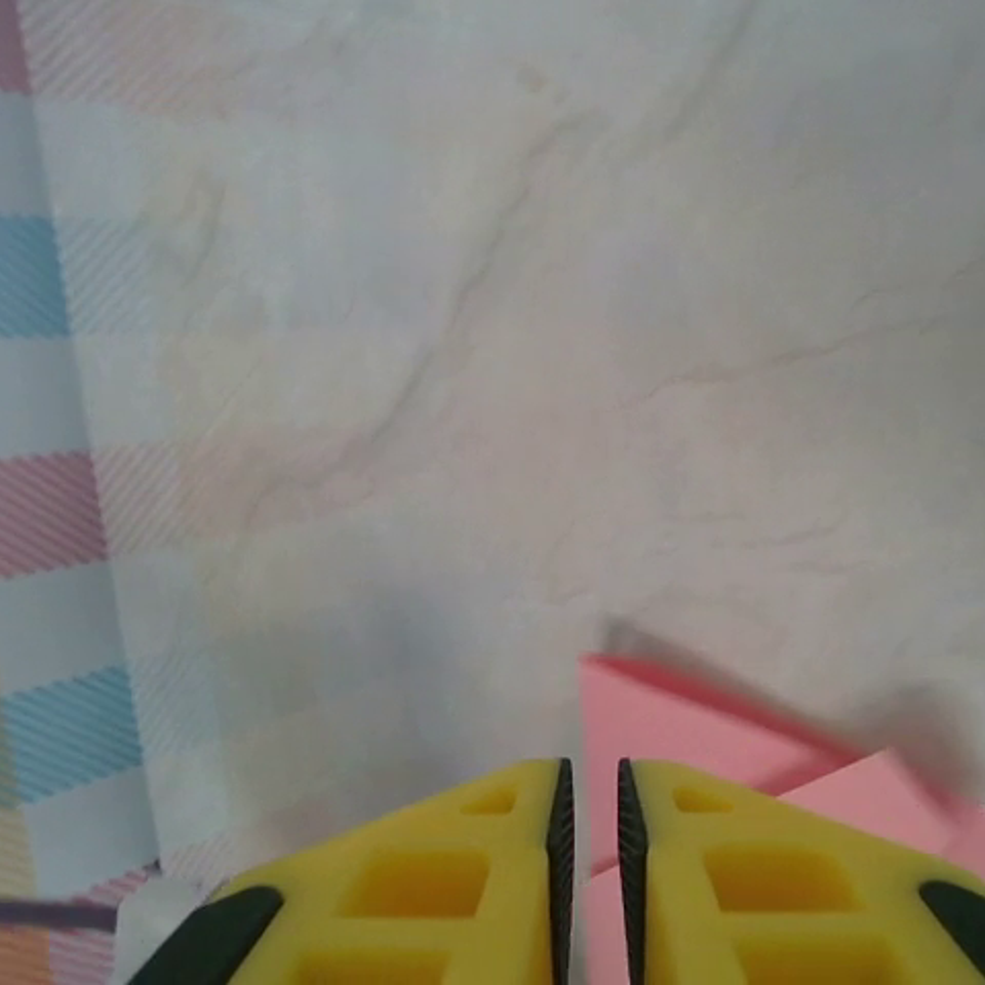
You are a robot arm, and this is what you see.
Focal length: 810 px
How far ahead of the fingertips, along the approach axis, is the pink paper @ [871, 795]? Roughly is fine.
About 0.03 meters.
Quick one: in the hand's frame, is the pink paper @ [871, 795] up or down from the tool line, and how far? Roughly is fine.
Down 0.03 meters.
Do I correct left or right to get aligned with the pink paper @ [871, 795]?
Right.
